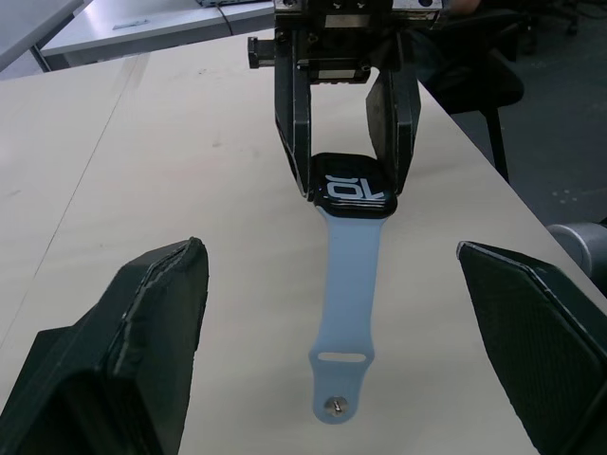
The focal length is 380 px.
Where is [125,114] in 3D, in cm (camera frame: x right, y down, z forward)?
(-26.3, -16.7, 55.1)

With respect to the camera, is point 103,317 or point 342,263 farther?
point 342,263

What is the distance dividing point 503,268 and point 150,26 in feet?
3.583

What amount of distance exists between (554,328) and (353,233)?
0.323ft

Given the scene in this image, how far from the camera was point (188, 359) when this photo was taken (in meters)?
0.080

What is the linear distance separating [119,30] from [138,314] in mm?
1116

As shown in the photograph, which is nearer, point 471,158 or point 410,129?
point 410,129

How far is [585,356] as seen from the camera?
5.9cm

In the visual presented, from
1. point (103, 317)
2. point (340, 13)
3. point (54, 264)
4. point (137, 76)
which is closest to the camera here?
point (103, 317)

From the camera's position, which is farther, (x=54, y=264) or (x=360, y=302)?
(x=54, y=264)

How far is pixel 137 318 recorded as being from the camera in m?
0.060

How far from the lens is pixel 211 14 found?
936mm

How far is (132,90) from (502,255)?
26.38 inches

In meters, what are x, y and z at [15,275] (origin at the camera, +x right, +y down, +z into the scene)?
(-0.252, 0.043, 0.325)

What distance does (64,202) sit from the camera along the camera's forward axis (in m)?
0.397

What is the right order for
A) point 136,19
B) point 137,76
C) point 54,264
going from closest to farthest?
point 54,264 → point 137,76 → point 136,19

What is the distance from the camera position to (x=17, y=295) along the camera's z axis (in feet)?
1.010

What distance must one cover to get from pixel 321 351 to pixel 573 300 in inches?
4.35

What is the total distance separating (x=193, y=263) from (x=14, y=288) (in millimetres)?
317

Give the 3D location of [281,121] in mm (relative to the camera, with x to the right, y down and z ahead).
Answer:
(-9, -44, 159)

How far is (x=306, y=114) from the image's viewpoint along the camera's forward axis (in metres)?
0.156

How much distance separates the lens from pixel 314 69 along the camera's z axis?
18.5cm

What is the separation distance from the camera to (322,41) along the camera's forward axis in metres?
0.173
